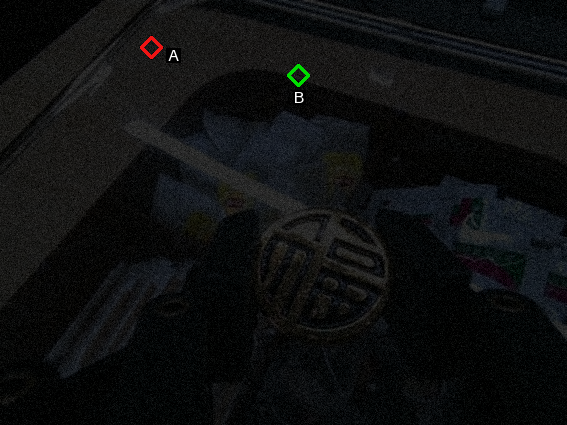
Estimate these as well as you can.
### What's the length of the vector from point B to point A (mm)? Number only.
161

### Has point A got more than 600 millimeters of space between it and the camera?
No

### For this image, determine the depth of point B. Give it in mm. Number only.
351

